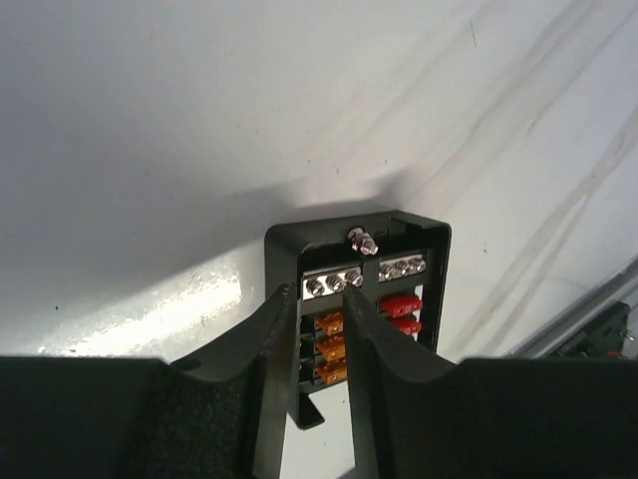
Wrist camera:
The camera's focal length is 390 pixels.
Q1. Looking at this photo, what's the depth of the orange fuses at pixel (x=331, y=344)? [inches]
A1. Roughly 6.7 in.

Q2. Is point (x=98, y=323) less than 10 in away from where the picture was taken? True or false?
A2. true

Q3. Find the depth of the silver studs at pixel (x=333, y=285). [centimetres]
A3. About 16.2 cm from the camera.

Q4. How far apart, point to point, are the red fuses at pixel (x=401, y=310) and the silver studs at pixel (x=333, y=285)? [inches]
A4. roughly 1.7 in

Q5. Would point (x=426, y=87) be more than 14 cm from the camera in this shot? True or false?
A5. true

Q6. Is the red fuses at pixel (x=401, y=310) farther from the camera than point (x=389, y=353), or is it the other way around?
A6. Looks like the red fuses at pixel (x=401, y=310).

